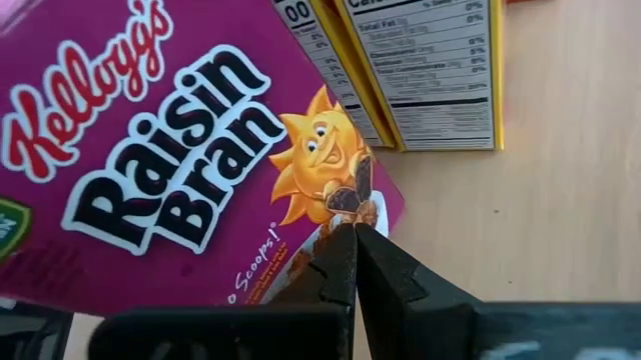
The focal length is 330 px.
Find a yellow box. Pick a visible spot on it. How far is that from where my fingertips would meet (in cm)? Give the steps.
Where the fingertips would meet: pixel (359, 235), depth ≈ 10.9 cm
Yellow box: pixel (426, 41), depth ≈ 9.5 cm
Forward = object depth − fingertip depth = 9.5 − 10.9 = -1.4 cm
Right of the fingertips ≈ 1.8 cm
Down from the fingertips ≈ -5.9 cm
Straight-line distance = √(forward² + right² + down²) = √((-1.4)² + 1.8² + (-5.9)²) = 6.3 cm
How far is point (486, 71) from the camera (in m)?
0.099
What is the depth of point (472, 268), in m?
0.116
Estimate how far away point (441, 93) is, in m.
0.112
